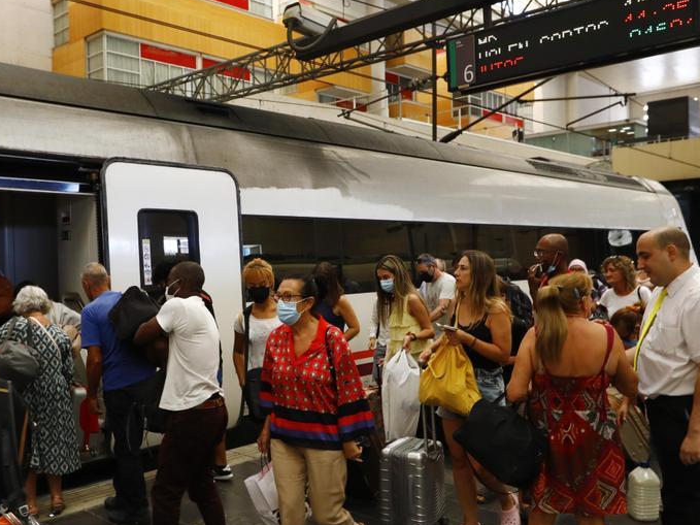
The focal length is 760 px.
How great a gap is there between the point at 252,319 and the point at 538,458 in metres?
2.04

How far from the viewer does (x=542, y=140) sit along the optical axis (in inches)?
1214

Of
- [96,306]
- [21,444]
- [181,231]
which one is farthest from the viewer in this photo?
[181,231]

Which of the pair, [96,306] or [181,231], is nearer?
[96,306]

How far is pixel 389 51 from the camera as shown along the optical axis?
918 centimetres

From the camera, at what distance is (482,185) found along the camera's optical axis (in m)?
9.68

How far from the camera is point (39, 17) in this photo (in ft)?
58.1

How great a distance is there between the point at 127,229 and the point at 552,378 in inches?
126

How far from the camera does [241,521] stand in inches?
190

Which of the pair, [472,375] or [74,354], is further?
[74,354]

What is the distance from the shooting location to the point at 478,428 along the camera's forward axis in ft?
12.2

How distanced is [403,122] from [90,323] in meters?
19.2

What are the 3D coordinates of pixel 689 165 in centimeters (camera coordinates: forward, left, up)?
(2774, -1163, 335)

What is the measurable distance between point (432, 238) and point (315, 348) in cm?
511

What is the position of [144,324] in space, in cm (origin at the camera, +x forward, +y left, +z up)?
(444, 123, -37)

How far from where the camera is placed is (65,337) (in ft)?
15.7

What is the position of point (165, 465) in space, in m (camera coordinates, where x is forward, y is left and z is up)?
(3.78, 0.94, -1.03)

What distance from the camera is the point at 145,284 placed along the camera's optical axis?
5.54 metres

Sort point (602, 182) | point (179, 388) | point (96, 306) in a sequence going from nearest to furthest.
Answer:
1. point (179, 388)
2. point (96, 306)
3. point (602, 182)

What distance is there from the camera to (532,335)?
3699mm

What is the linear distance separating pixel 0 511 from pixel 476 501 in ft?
9.82

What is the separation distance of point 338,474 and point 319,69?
276 inches

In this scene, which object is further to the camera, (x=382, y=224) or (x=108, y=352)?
(x=382, y=224)
